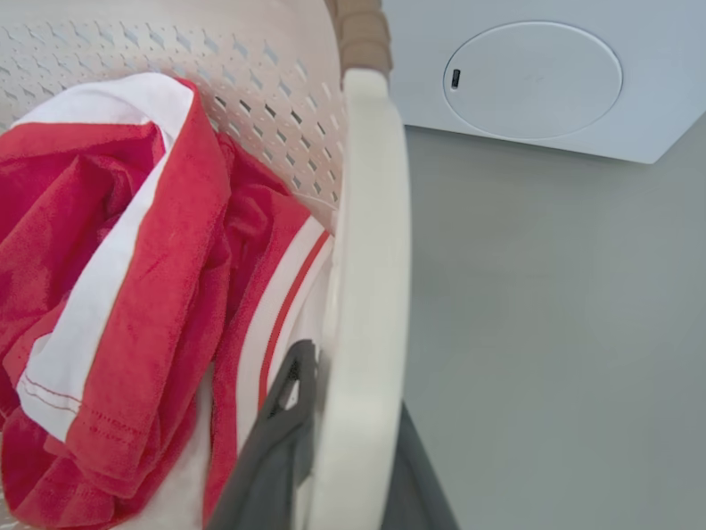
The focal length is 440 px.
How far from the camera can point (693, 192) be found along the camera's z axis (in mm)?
298

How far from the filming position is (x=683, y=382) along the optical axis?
27.4 cm

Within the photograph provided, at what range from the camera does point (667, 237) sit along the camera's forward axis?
0.293 m

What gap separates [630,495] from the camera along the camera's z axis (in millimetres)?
260

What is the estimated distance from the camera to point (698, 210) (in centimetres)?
29.7

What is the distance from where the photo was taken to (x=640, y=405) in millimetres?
275
